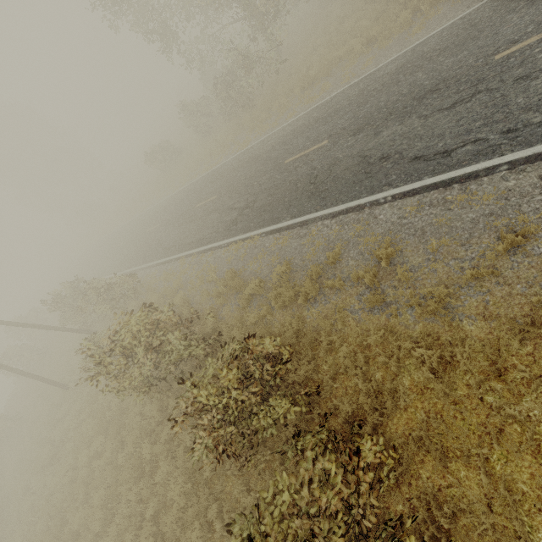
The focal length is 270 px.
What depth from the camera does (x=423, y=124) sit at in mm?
7902

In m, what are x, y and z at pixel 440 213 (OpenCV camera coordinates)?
(4.08, -1.37, 6.50)

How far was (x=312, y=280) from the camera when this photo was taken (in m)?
7.57

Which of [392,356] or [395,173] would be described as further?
[395,173]

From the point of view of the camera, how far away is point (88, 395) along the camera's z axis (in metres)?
14.6

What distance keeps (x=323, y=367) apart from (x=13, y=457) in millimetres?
22629

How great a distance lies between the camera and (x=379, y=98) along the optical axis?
9.88 meters

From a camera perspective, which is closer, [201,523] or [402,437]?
[402,437]

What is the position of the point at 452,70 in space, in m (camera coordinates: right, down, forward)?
(5.45, -6.01, 8.13)

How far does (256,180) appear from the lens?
1330 centimetres

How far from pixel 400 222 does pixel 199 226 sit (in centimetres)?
1118

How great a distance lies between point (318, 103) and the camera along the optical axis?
43.2ft

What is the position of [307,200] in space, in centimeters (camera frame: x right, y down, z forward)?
(134, -258, 989)

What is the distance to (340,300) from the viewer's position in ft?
23.6

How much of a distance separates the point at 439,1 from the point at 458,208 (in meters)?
10.8

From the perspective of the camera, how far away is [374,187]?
8062 millimetres

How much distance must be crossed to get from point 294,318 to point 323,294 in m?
1.14

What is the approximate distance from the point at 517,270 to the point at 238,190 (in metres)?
11.8

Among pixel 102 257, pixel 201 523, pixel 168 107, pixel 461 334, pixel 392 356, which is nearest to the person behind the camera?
pixel 461 334

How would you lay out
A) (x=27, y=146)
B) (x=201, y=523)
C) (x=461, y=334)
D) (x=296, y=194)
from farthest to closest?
(x=27, y=146) > (x=296, y=194) > (x=201, y=523) > (x=461, y=334)

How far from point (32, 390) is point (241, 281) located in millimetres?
22448

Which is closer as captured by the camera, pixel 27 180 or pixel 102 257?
pixel 102 257

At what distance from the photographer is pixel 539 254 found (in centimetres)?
490
